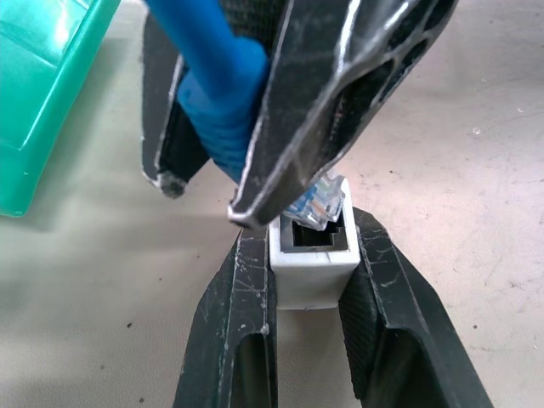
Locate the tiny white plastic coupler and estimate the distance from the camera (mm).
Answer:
[313, 268], 67 mm

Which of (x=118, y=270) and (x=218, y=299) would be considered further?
(x=118, y=270)

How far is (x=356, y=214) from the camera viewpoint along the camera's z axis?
8.4 centimetres

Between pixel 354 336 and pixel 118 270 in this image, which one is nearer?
pixel 354 336

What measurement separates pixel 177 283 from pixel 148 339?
16 millimetres

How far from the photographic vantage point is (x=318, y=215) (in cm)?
6.7

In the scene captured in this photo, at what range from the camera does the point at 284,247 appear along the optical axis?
0.227ft

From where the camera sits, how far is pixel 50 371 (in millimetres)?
87

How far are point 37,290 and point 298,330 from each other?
0.078 meters

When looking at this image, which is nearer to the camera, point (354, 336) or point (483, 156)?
point (354, 336)

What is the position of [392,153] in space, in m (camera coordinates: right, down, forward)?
(0.040, -0.017, 0.112)

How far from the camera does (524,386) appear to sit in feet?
0.259

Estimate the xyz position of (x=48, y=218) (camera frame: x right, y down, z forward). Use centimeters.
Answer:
(-7.3, 0.4, 10.9)

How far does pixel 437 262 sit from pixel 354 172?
0.037m

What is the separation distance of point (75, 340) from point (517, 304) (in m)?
0.120

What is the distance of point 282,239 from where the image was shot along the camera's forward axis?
69mm

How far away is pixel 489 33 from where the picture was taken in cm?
13.5

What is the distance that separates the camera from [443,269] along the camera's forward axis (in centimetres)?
9.3

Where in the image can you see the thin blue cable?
(213, 76)
